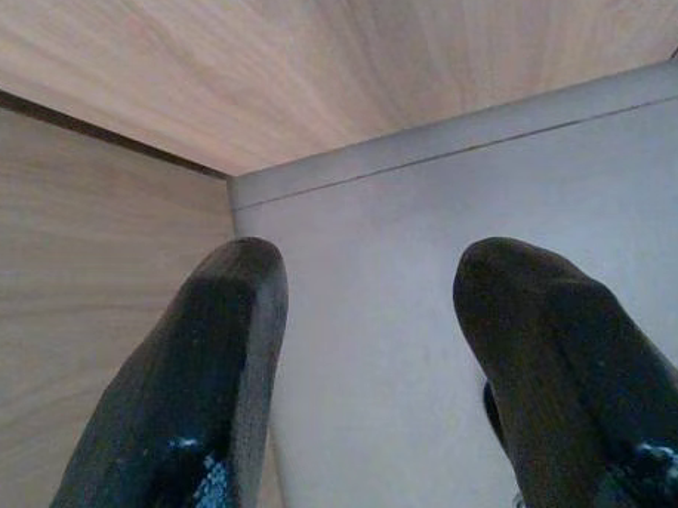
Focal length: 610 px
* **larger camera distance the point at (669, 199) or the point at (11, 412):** point at (669, 199)
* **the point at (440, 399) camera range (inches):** 27
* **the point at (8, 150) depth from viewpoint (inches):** 15
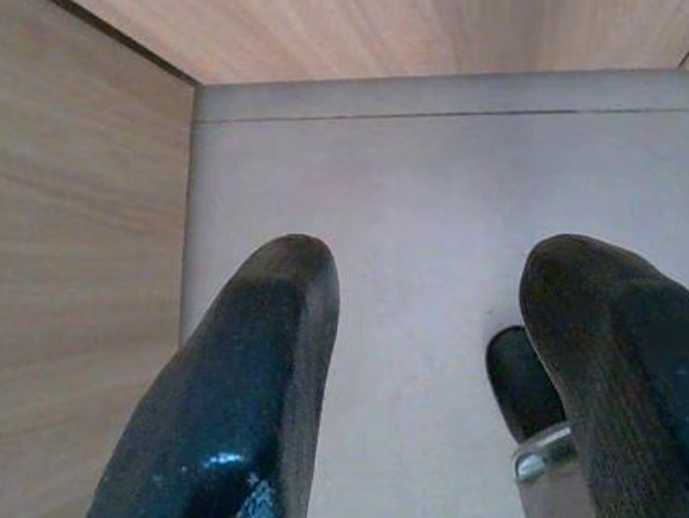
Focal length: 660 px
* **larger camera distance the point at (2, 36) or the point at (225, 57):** point at (225, 57)
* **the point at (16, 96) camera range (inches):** 19
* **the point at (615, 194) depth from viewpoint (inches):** 26
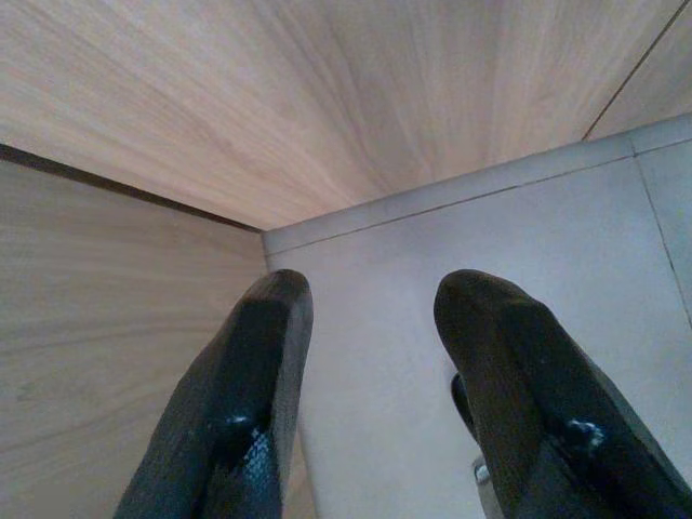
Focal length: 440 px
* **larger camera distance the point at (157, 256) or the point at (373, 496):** point at (373, 496)
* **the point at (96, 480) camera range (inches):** 13
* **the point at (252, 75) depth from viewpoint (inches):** 12
